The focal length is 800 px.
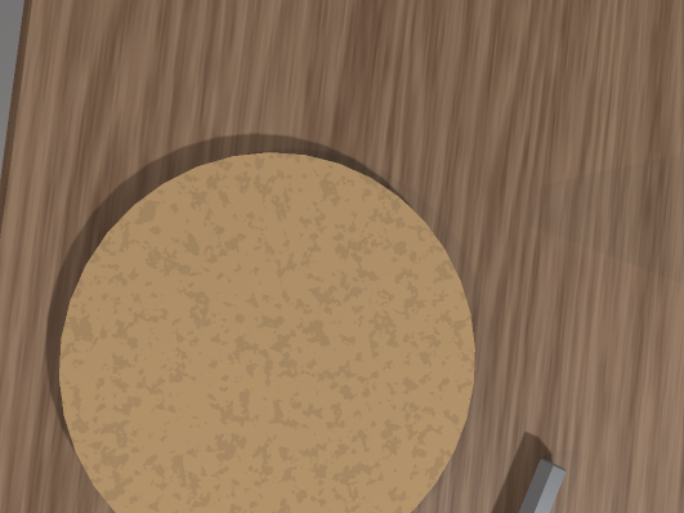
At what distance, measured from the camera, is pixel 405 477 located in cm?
18.7

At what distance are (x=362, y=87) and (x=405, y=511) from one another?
9.9 cm

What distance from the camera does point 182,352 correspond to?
0.575ft

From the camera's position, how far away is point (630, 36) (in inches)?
8.15

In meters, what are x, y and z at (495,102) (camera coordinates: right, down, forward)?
(0.038, -0.038, 0.198)

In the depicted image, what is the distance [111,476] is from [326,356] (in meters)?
0.05

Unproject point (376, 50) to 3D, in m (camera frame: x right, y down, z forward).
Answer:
(0.008, -0.049, 0.191)

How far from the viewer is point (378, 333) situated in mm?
186

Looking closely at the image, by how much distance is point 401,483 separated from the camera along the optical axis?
0.614 feet

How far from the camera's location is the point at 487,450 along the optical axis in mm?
197

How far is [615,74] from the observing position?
0.21 m

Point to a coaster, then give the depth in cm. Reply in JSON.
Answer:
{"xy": [267, 358], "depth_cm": 18.0}

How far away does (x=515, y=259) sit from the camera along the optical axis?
0.653 ft
